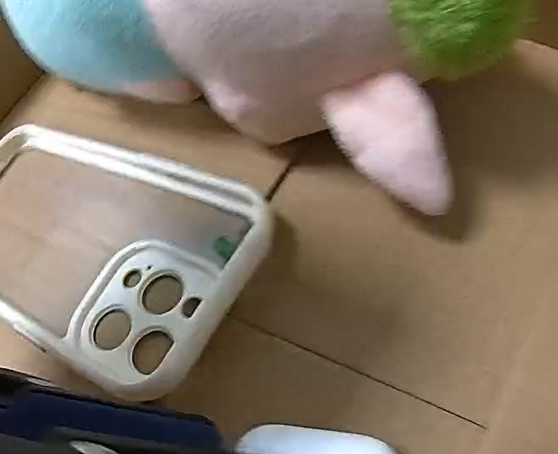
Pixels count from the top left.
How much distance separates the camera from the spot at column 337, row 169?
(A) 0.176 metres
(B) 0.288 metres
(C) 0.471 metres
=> (A) 0.176 metres
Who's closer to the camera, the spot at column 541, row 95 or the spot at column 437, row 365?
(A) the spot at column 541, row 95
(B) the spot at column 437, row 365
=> (B) the spot at column 437, row 365
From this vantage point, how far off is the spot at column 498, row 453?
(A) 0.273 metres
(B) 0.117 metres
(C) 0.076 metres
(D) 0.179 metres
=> (B) 0.117 metres
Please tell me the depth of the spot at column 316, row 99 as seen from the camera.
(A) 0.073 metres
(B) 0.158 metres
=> (B) 0.158 metres
